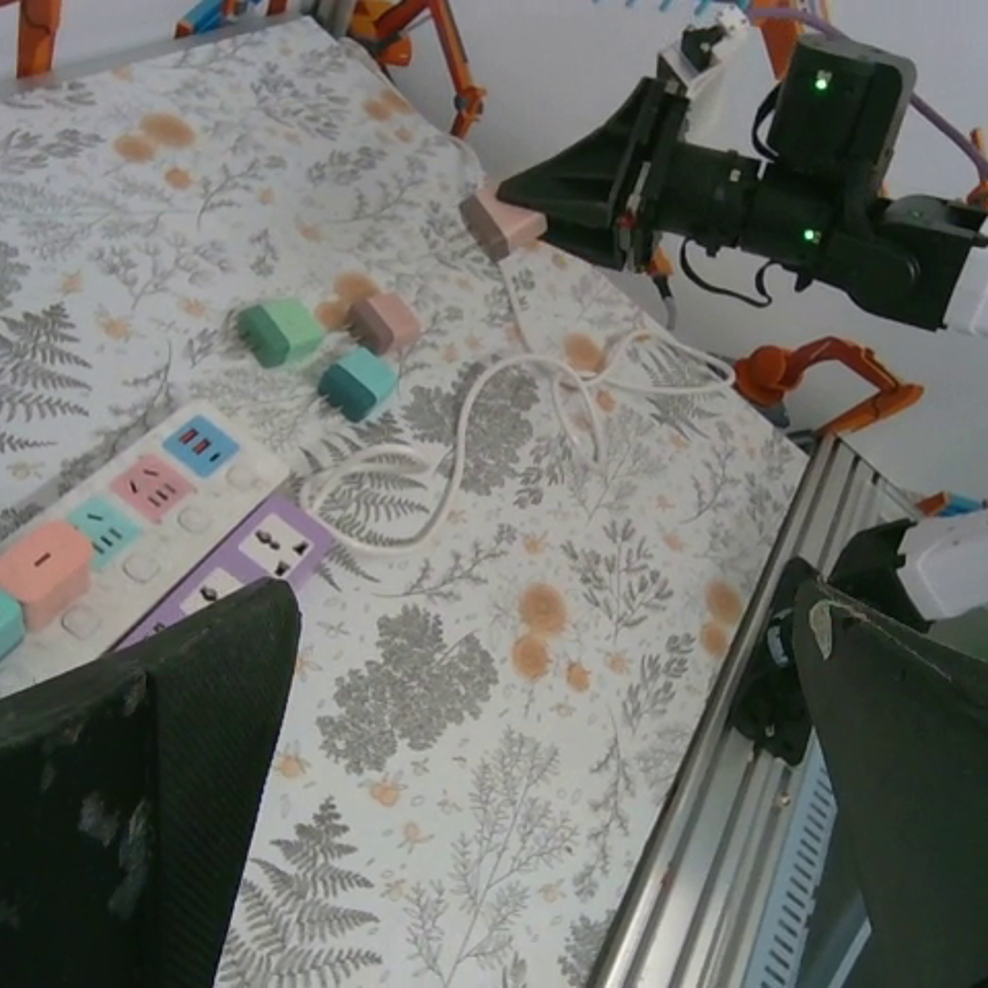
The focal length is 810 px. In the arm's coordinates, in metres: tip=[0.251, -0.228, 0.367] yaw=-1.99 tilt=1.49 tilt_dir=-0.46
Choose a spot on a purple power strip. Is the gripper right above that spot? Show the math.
Purple power strip: pixel (280, 544)
Going straight down, the gripper lands at: (241, 890)
Gap right in the picture ≈ -0.021 m (measured in the arm's xy plane; from this camera angle, the point appears right of the landing spot)
Gap up in the picture ≈ 0.185 m
Picture right, in the arm's axes = (cos(yaw), sin(yaw)) = (cos(-1.99), sin(-1.99)) = (-0.407, -0.913)
Picture up, in the arm's axes = (-sin(yaw), cos(yaw)) = (0.913, -0.407)
Move = gap right × picture right + gap up × picture up = -0.021 × (-0.407, -0.913) + 0.185 × (0.913, -0.407) = (0.177, -0.056) m
Target = tip + move = (0.251, -0.228) + (0.177, -0.056) = (0.428, -0.284) m
Distance to move = √(0.177² + (-0.056)²) = 0.186 m
Lined up (within 0.02 m)? 0.186 ≥ 0.02, so no
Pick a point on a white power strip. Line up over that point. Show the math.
White power strip: pixel (169, 523)
Going straight down, the gripper lands at: (241, 890)
Gap right in the picture ≈ -0.085 m
Gap up in the picture ≈ 0.180 m
Picture right, in the arm's axes = (cos(yaw), sin(yaw)) = (cos(-1.99), sin(-1.99)) = (-0.407, -0.913)
Picture up, in the arm's axes = (-sin(yaw), cos(yaw)) = (0.913, -0.407)
Move = gap right × picture right + gap up × picture up = -0.085 × (-0.407, -0.913) + 0.180 × (0.913, -0.407) = (0.199, 0.004) m
Target = tip + move = (0.251, -0.228) + (0.199, 0.004) = (0.450, -0.224) m
Distance to move = √(0.199² + 0.004²) = 0.199 m
Lined up before the move (within 0.02 m)? 0.199 ≥ 0.02, so no
